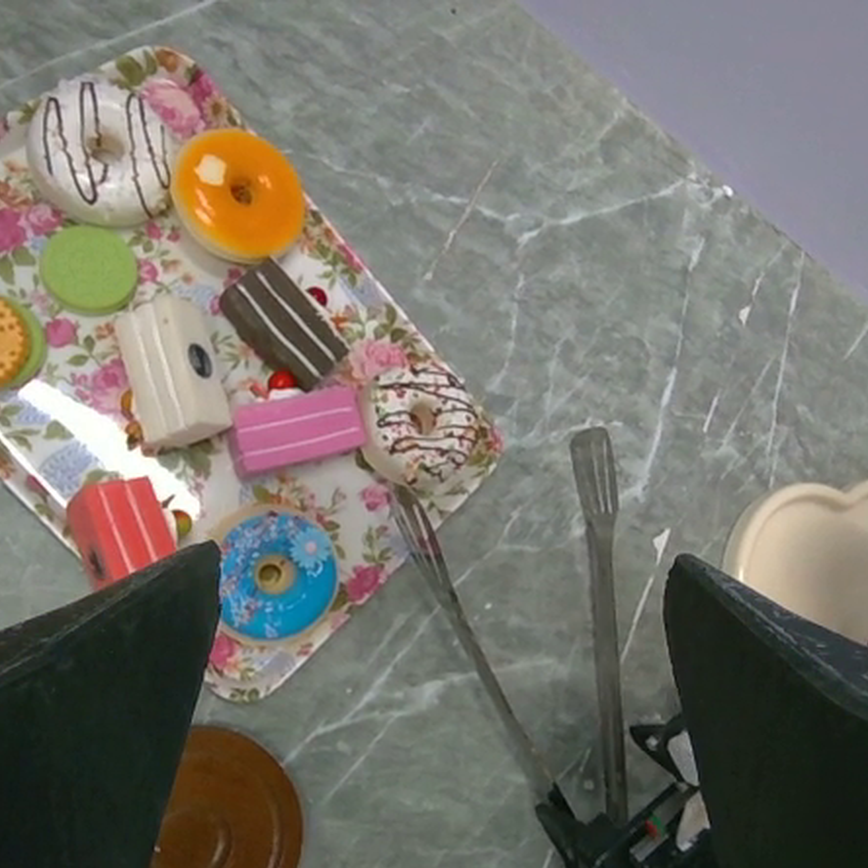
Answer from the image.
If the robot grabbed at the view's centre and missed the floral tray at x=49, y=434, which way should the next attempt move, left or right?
left

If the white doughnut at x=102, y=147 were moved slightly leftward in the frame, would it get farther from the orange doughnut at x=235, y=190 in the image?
yes

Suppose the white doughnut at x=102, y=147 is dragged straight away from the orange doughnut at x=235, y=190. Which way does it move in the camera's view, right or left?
left

